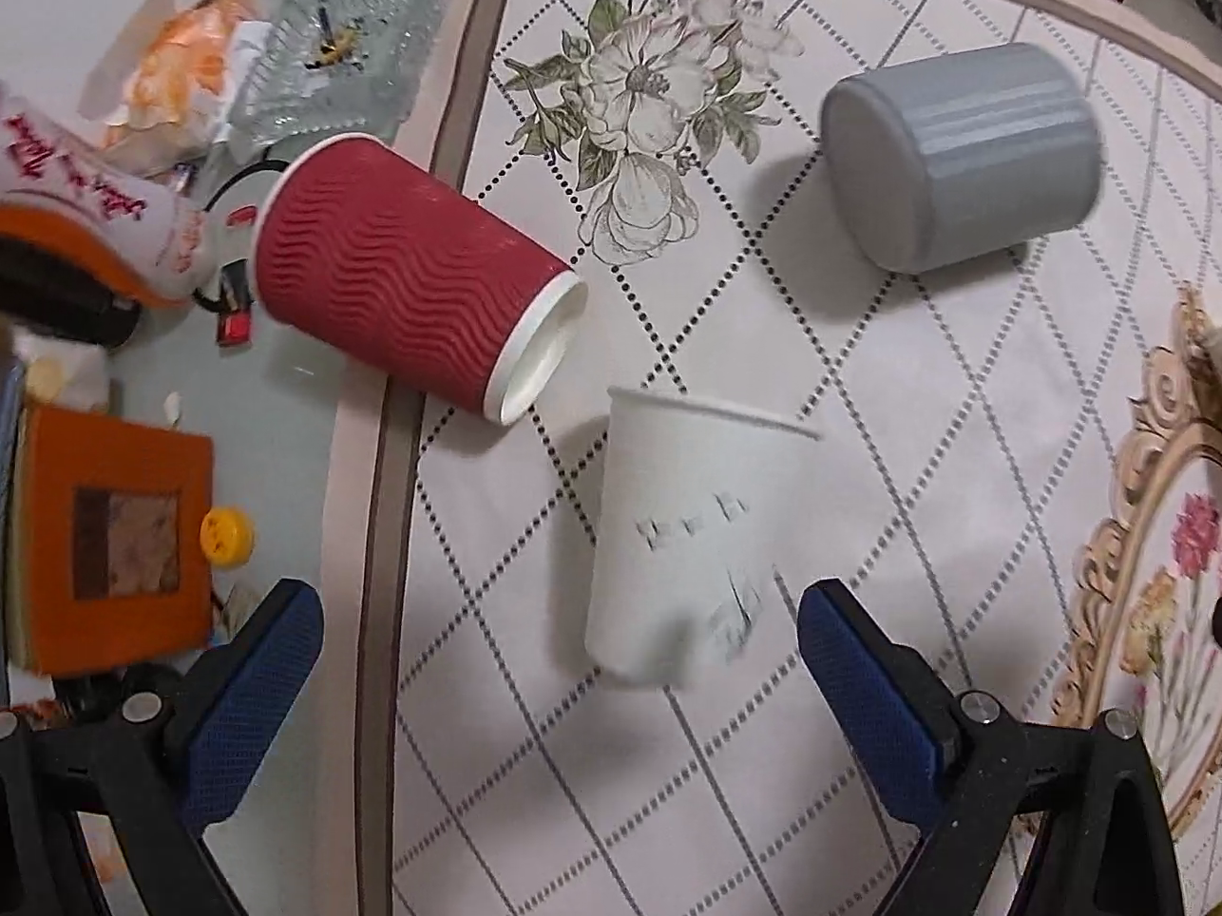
Operator: If the white paper cup located at (703, 478) and the grey cup located at (957, 156) were packed into a tray keeping their left-to-right order from the photo, which end would the grey cup located at (957, 156) go in, right or left?
Robot: right
Operator: Pick the item nearer the photo's left edge: the white paper cup located at (703, 478) or the grey cup located at (957, 156)?
Robot: the white paper cup
Operator: The red ribbed cup located at (371, 255) would linger in the frame longest under a pan in which direction, right or left?
Robot: left
